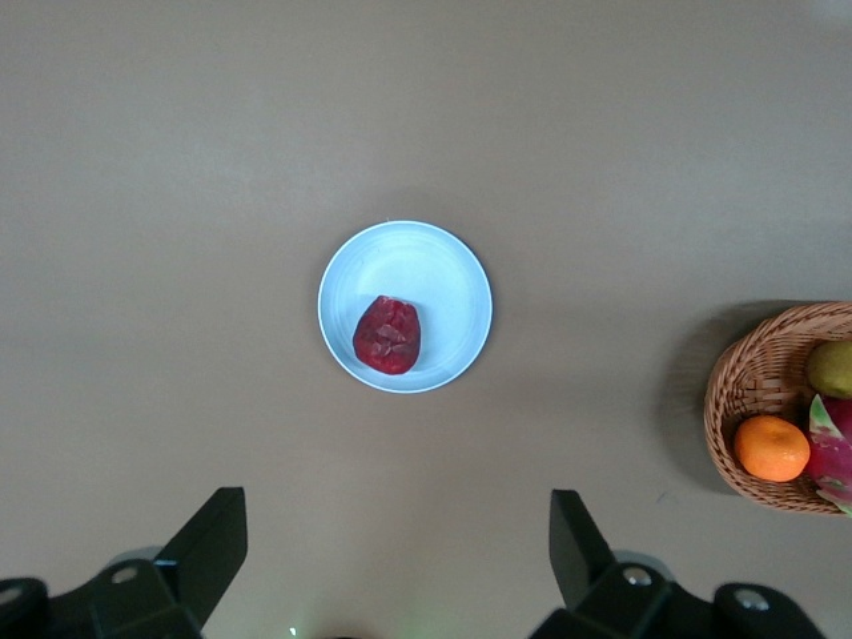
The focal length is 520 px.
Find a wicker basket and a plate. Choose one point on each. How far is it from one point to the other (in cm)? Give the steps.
Wicker basket: pixel (759, 376), depth: about 60.8 cm
Plate: pixel (416, 262), depth: about 60.3 cm
Gap in the image plane: about 42.9 cm
Depth gap = 60.8 - 60.3 = 0.5 cm
Distance = sqrt(gap in the image plane^2 + depth gap^2) = sqrt(42.9^2 + 0.5^2) = 42.9 cm
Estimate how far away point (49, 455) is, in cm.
65.5
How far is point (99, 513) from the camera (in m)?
0.669
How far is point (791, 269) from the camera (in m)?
0.603
